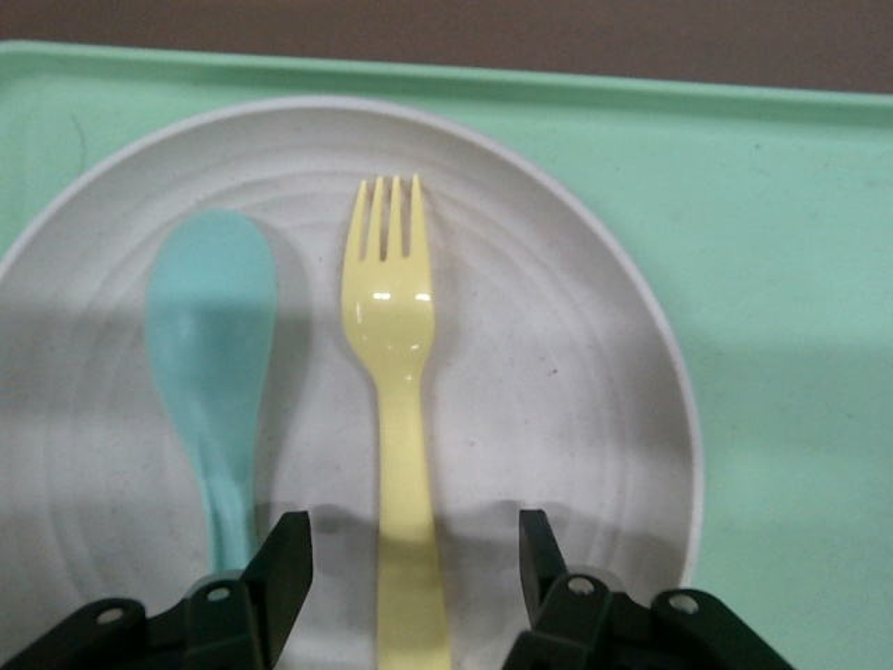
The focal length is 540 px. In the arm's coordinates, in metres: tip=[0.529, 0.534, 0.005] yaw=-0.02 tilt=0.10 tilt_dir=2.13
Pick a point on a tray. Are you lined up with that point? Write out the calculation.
Tray: pixel (782, 279)
Going straight down, the gripper lands at: (414, 533)
Error right in the image ≈ 0.112 m
Error up in the image ≈ 0.075 m
Image right, in the arm's axes = (cos(yaw), sin(yaw)) = (cos(-0.02), sin(-0.02)) = (1.000, -0.020)
Image up, in the arm's axes = (-sin(yaw), cos(yaw)) = (0.020, 1.000)
Move = error right × image right + error up × image up = 0.112 × (1.000, -0.020) + 0.075 × (0.020, 1.000) = (0.114, 0.073) m
Goal = tip + move = (0.529, 0.534) + (0.114, 0.073) = (0.643, 0.607) m
Length of the move = √(0.114² + 0.073²) = 0.135 m
Lined up (within 0.02 m)? 0.135 ≥ 0.02, so no
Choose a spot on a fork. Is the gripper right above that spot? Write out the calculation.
Fork: pixel (394, 420)
Going straight down, the gripper lands at: (414, 533)
Error right in the image ≈ -0.005 m
Error up in the image ≈ 0.036 m
Image right, in the arm's axes = (cos(yaw), sin(yaw)) = (cos(-0.02), sin(-0.02)) = (1.000, -0.020)
Image up, in the arm's axes = (-sin(yaw), cos(yaw)) = (0.020, 1.000)
Move = error right × image right + error up × image up = -0.005 × (1.000, -0.020) + 0.036 × (0.020, 1.000) = (-0.004, 0.036) m
Goal = tip + move = (0.529, 0.534) + (-0.004, 0.036) = (0.525, 0.570) m
Length of the move = √((-0.004)² + 0.036²) = 0.036 m
Lined up (within 0.02 m)? 0.036 ≥ 0.02, so no
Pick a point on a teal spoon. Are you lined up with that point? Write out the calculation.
Teal spoon: pixel (214, 351)
Going straight down, the gripper lands at: (414, 533)
Error right in the image ≈ -0.052 m
Error up in the image ≈ 0.057 m
Image right, in the arm's axes = (cos(yaw), sin(yaw)) = (cos(-0.02), sin(-0.02)) = (1.000, -0.020)
Image up, in the arm's axes = (-sin(yaw), cos(yaw)) = (0.020, 1.000)
Move = error right × image right + error up × image up = -0.052 × (1.000, -0.020) + 0.057 × (0.020, 1.000) = (-0.051, 0.058) m
Goal = tip + move = (0.529, 0.534) + (-0.051, 0.058) = (0.478, 0.592) m
Length of the move = √((-0.051)² + 0.058²) = 0.077 m
Lined up (within 0.02 m)? 0.077 ≥ 0.02, so no
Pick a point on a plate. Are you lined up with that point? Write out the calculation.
Plate: pixel (558, 378)
Going straight down, the gripper lands at: (414, 533)
Error right in the image ≈ 0.043 m
Error up in the image ≈ 0.047 m
Image right, in the arm's axes = (cos(yaw), sin(yaw)) = (cos(-0.02), sin(-0.02)) = (1.000, -0.020)
Image up, in the arm's axes = (-sin(yaw), cos(yaw)) = (0.020, 1.000)
Move = error right × image right + error up × image up = 0.043 × (1.000, -0.020) + 0.047 × (0.020, 1.000) = (0.044, 0.046) m
Goal = tip + move = (0.529, 0.534) + (0.044, 0.046) = (0.573, 0.580) m
Length of the move = √(0.044² + 0.046²) = 0.064 m
Lined up (within 0.02 m)? 0.064 ≥ 0.02, so no
